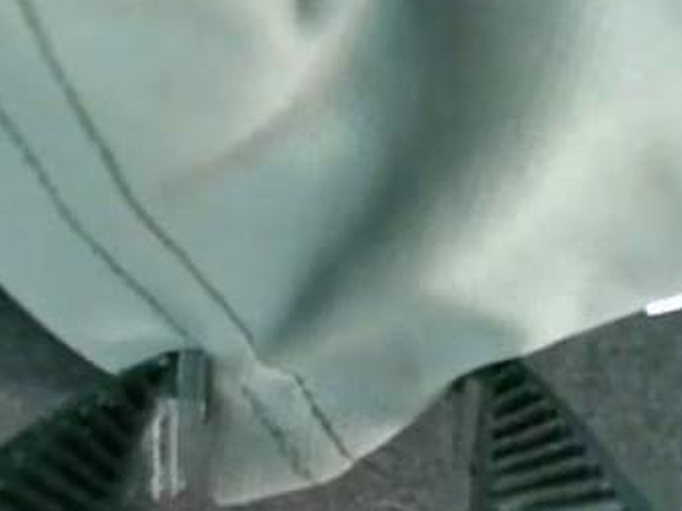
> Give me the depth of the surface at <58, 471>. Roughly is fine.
Around 12 centimeters.
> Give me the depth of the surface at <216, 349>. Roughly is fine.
Around 16 centimeters.
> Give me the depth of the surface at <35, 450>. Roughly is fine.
Around 12 centimeters.
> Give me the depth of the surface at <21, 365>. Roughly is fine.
Around 14 centimeters.
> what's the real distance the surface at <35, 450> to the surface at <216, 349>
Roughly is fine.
Around 5 centimeters.
